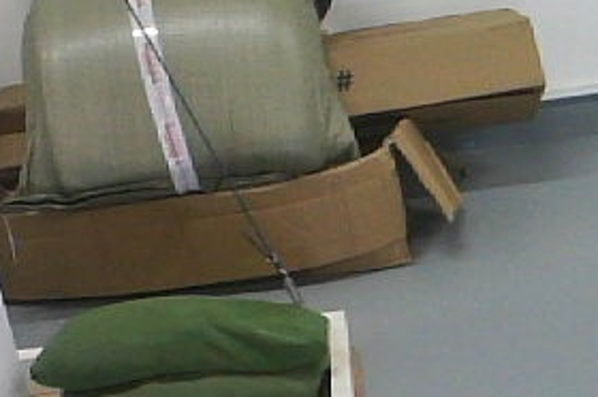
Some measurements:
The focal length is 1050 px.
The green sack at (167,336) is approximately 12 centimetres in width.
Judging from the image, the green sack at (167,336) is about 45 centimetres long.
